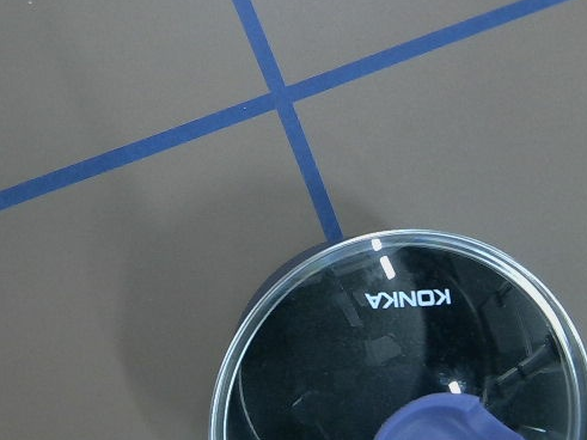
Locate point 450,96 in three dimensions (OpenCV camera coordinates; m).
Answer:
(0.095, -0.075, 0.334)

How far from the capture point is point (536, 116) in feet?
1.115

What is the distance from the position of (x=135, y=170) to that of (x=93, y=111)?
4.0cm

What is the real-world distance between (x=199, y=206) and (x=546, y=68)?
22.9cm

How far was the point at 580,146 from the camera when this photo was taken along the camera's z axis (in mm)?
343

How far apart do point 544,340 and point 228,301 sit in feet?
0.553

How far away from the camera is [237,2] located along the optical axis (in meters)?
0.320

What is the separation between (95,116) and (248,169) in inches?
3.57

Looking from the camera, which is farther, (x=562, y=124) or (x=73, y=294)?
(x=562, y=124)

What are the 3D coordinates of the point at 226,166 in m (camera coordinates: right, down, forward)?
(-0.039, -0.031, 0.322)

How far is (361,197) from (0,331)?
0.714 ft

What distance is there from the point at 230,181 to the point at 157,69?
7.6 cm

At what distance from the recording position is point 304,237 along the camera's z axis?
32.8 centimetres

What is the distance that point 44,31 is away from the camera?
0.310 metres

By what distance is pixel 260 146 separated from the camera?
32.4 centimetres

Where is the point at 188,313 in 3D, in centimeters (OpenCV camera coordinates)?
(-6.1, 5.4, 32.3)

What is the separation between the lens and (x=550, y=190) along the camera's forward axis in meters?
0.342

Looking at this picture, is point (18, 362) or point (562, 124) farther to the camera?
point (562, 124)

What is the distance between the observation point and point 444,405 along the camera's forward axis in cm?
19.9

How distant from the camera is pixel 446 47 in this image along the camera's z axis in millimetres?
333
